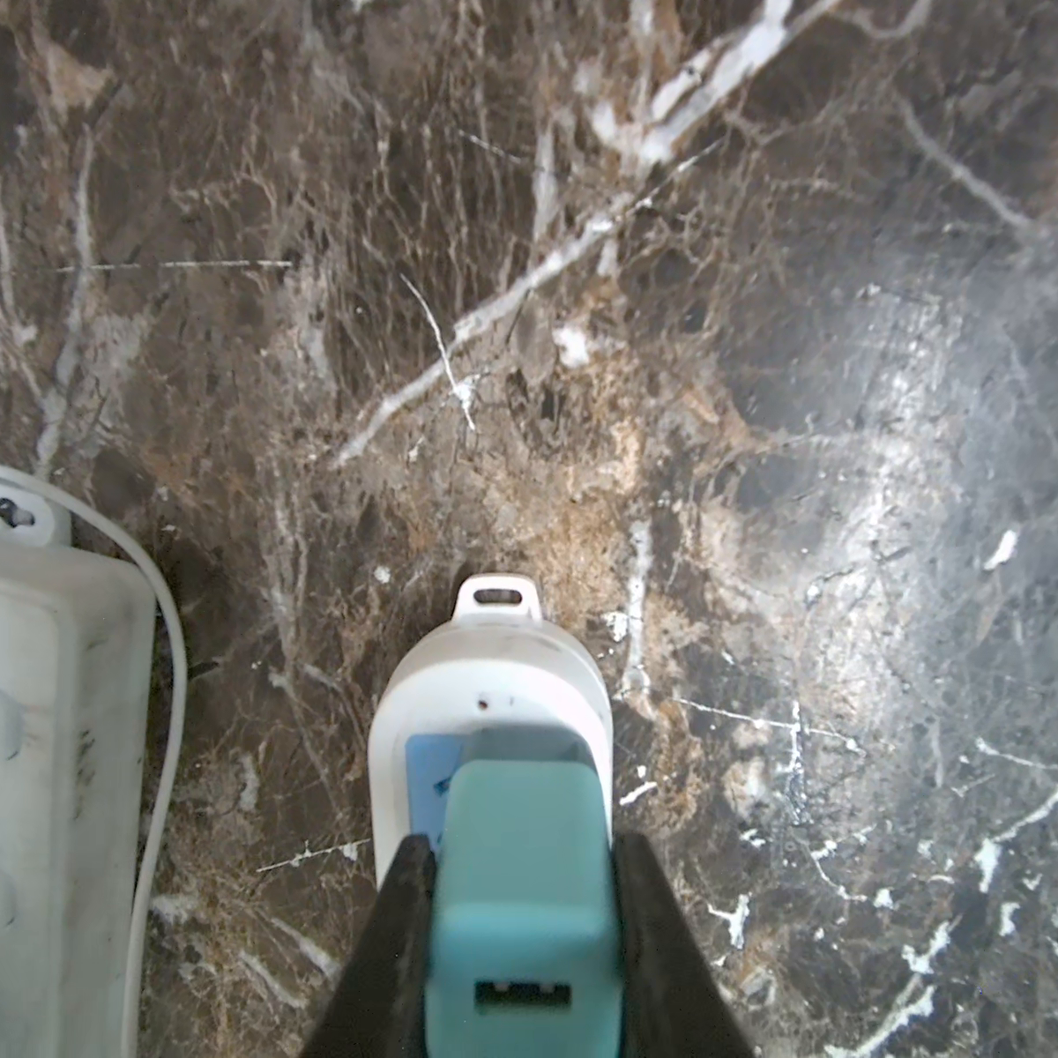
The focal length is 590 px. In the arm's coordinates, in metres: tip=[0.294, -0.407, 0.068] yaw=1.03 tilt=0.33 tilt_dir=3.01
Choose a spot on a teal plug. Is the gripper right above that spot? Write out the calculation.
Teal plug: at (521, 924)
Going straight down, the gripper lands at: (516, 872)
Gap right in the picture ≈ 0.004 m
Gap up in the picture ≈ 0.009 m, ignoring height (the point only appears below the landing spot because of the viewpoint)
Picture right, in the arm's axes = (cos(yaw), sin(yaw)) = (cos(1.03), sin(1.03)) = (0.515, 0.857)
Picture up, in the arm's axes = (-sin(yaw), cos(yaw)) = (-0.857, 0.515)
Move = gap right · picture right + gap up · picture up = 0.004 · (0.515, 0.857) + 0.009 · (-0.857, 0.515) = (-0.006, 0.008) m
Target = tip + move = (0.294, -0.407) + (-0.006, 0.008) = (0.288, -0.399) m
Distance to move = √((-0.006)² + 0.008²) = 0.010 m
Lined up (within 0.02 m)? 0.010 < 0.02, so yes
